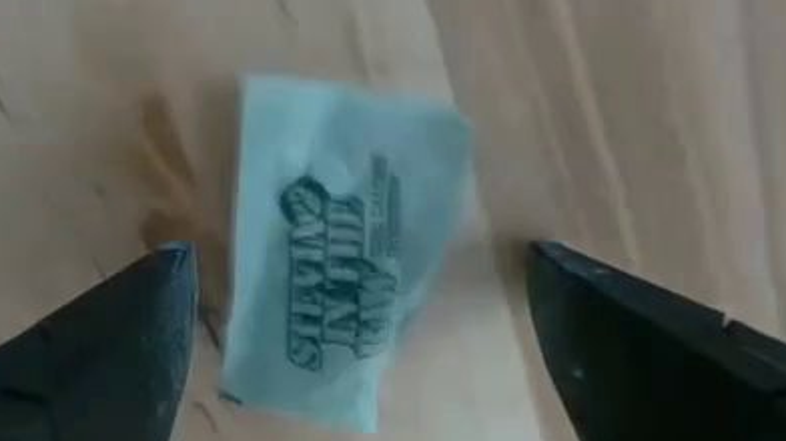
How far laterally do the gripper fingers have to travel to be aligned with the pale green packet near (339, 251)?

left 6 mm

